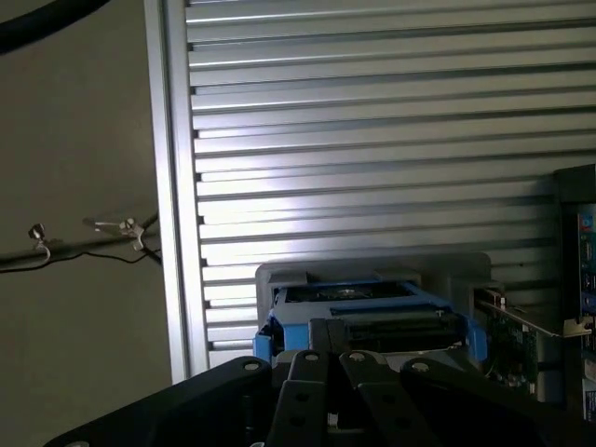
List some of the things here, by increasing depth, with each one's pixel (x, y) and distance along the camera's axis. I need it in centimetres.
1. blue hard drive caddy: [380, 317], 20.4 cm
2. green circuit board: [512, 362], 27.8 cm
3. metal clamp: [37, 233], 53.4 cm

